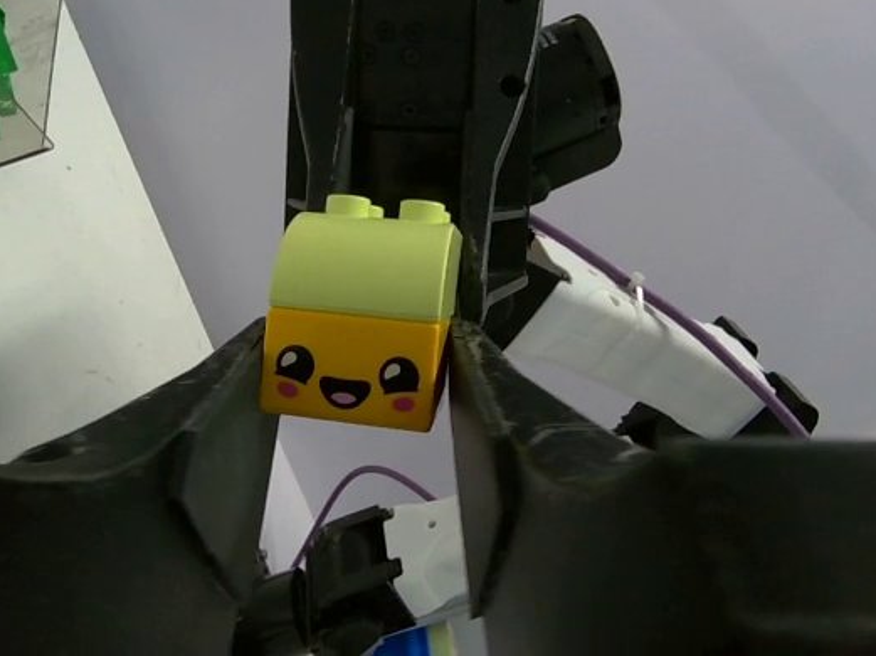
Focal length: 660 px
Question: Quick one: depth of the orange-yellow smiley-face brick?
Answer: Roughly 121 mm from the viewpoint.

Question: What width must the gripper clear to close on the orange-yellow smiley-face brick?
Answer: About 20 mm across.

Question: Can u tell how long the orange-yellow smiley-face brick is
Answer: Best guess, 34 mm.

